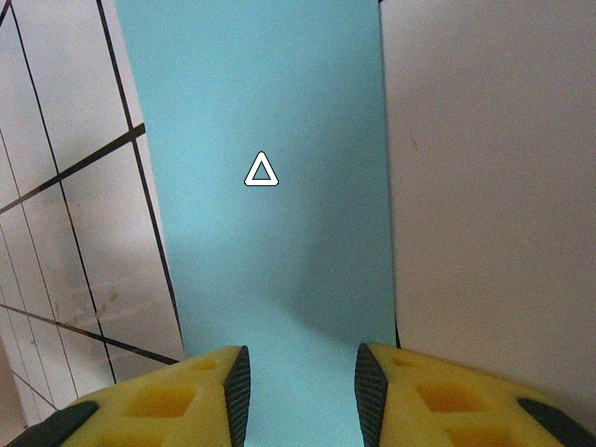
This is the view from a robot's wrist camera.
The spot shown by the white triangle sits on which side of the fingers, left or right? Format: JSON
{"estimate": "left"}

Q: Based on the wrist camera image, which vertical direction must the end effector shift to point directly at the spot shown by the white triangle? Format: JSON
{"estimate": "up"}

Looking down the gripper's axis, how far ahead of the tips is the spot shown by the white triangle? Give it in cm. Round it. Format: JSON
{"estimate_cm": 3}

